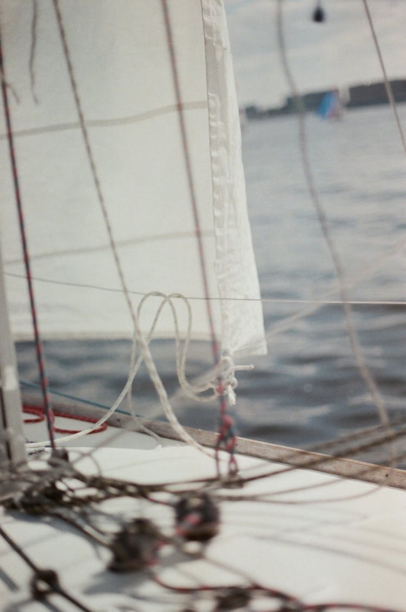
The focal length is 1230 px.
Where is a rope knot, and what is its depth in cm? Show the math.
Pixel: (228, 377)
Edges: (228, 405), (229, 353)
Size in pixels = sqrt((229 - 228)**2 + (405 - 353)**2) = 52 px
Physical size ~ 10.0 cm
Depth = focal length * physical size / size in pixels = 1230 * 10.0 / 52 = 236.5 cm
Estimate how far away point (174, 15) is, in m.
2.404
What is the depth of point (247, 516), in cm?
222.3
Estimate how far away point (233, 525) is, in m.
2.195
